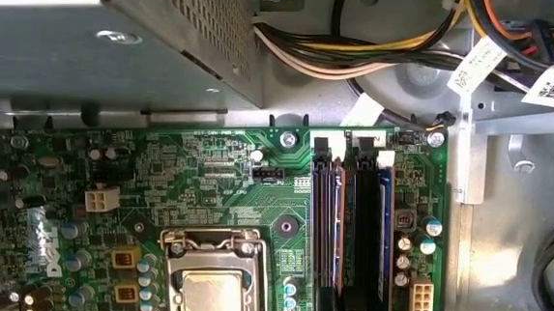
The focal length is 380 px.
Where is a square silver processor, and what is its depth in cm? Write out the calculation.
Position in the image: (214, 304)
Edges: (184, 301), (243, 299)
Size in the image = sqrt((243 - 184)^2 + (301 - 299)^2) = 59 px
Real size: about 3.0 cm
Distance = focal length * real size / size in the image = 380 * 3.0 / 59 = 19.3 cm
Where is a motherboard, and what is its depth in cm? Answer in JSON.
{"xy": [151, 241], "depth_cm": 19.5}
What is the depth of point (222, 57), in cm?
10.5
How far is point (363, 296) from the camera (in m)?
0.153
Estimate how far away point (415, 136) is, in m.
0.187
